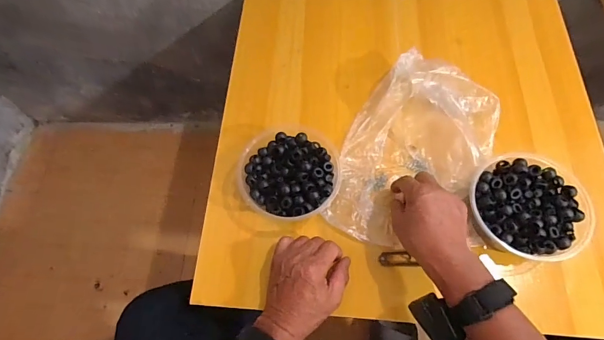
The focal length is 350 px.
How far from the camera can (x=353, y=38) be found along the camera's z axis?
2.151 ft

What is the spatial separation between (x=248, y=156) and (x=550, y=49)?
56.1cm

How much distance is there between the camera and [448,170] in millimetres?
527

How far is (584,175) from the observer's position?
0.524 meters

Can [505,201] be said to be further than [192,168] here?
No

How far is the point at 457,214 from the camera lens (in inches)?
16.92

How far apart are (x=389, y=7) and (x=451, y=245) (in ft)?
1.602

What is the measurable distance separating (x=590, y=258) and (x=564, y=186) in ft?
0.323

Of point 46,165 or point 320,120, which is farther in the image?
point 46,165

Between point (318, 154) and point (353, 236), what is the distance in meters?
0.127

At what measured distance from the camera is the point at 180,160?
1.131 m

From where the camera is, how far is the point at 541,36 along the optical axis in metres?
0.648

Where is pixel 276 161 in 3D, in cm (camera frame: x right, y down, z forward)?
(-3.8, -1.2, 52.0)

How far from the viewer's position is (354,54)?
641 millimetres

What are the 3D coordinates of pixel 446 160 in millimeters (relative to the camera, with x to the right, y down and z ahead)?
(216, -13, 535)

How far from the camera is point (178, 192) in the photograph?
1.108 metres

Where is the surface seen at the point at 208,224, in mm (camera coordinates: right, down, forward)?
(-139, 80, 515)

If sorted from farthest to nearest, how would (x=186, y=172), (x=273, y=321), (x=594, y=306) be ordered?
(x=186, y=172), (x=594, y=306), (x=273, y=321)

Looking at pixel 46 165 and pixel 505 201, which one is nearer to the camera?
pixel 505 201

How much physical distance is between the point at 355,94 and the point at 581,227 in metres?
0.362

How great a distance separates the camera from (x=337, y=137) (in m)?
0.566

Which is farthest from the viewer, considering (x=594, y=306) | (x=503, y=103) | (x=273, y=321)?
(x=503, y=103)

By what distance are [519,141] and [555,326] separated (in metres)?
0.269
